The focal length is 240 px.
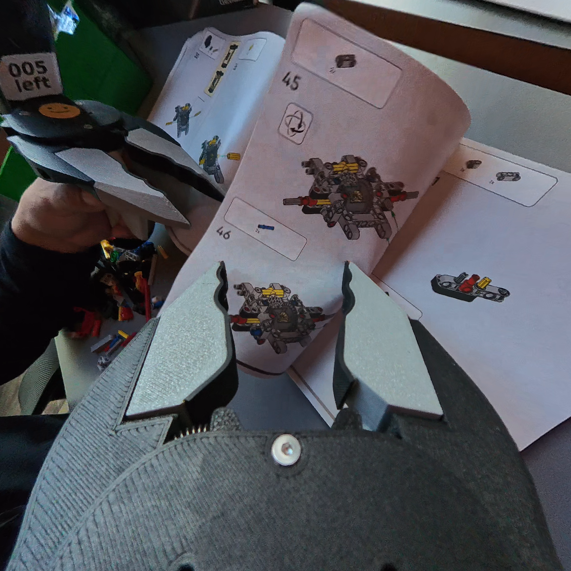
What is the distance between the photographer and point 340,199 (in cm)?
13.7

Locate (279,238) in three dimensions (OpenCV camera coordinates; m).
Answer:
(-0.003, -0.029, 0.146)

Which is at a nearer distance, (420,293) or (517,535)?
(517,535)

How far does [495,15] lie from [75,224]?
35.3cm

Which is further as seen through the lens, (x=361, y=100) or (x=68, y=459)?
(x=361, y=100)

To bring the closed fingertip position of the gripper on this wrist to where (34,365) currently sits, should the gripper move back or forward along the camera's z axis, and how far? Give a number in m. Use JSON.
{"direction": "forward", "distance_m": 0.308}

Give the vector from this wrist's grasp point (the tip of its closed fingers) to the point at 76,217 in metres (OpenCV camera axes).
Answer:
(-0.189, -0.047, 0.064)

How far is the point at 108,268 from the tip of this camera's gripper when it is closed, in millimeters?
297

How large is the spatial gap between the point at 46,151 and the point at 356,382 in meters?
0.237

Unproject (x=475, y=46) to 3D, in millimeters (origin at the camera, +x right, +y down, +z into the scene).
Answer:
(122, -153, 153)

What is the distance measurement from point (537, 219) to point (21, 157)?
56.9cm

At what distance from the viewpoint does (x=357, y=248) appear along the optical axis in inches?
5.68

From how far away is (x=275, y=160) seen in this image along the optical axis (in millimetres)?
137

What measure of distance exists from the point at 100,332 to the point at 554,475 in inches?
17.95

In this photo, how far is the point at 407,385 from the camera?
0.221 feet

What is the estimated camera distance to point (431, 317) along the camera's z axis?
0.464ft

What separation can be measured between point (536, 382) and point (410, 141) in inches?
5.29

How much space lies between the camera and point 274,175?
139 mm

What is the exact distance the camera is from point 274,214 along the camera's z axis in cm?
14.4

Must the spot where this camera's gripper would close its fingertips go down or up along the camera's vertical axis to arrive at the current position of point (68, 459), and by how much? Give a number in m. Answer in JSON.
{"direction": "down", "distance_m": 0.051}

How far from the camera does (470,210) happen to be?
0.139 meters

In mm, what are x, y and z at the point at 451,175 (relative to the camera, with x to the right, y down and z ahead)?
(102, -67, 146)

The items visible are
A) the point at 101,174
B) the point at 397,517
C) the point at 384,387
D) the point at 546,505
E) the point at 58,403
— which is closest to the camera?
the point at 397,517

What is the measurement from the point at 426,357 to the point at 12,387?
141.63 inches

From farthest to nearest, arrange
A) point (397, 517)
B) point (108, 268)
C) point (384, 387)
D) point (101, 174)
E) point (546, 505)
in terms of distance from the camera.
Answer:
point (108, 268), point (101, 174), point (546, 505), point (384, 387), point (397, 517)

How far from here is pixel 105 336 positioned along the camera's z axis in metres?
0.337
